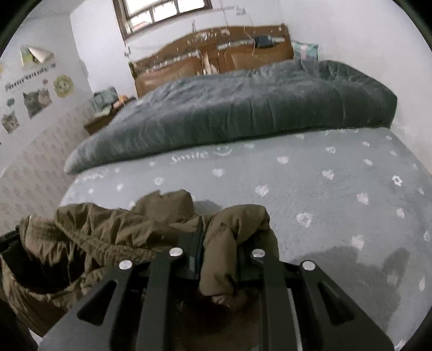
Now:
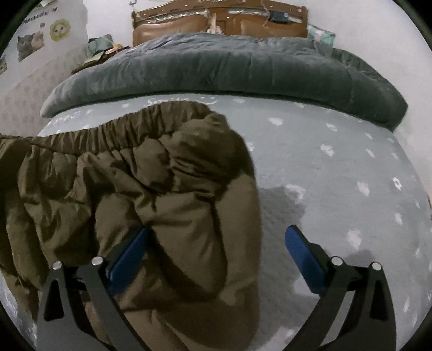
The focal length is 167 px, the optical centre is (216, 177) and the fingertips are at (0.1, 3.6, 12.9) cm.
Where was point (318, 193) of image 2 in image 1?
[323, 214]
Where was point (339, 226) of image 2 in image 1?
[343, 236]
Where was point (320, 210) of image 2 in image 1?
[326, 227]
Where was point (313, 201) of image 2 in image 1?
[320, 222]
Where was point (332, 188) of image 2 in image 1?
[335, 207]
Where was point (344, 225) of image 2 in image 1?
[348, 233]
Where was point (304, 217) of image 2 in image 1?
[314, 235]
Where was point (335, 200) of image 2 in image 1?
[338, 216]
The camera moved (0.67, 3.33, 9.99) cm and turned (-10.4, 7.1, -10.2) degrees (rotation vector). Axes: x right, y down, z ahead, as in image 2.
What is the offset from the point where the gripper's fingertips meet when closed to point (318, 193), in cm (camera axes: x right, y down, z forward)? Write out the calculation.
In image 1: (323, 214)
Lens distortion: too large to triangulate
Depth by eye ~ 25.7 cm
Right of the camera ~ 18.2 cm
Down from the camera ~ 2.8 cm
Offset = (right, down, depth) - fingertips = (18.2, 2.8, 25.7) - (0.1, 3.6, 12.9) = (18.1, -0.8, 12.8) cm
Between the fingers? no
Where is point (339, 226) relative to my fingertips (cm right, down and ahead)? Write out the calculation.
In image 1: (343, 236)
Lens distortion: too large to triangulate
Depth by eye ~ 21.5 cm
Right of the camera ~ 20.6 cm
Down from the camera ~ 8.2 cm
Offset = (right, down, depth) - fingertips = (20.6, 8.2, 21.5) - (0.1, 3.6, 12.9) = (20.5, 4.6, 8.6) cm
Between the fingers? no
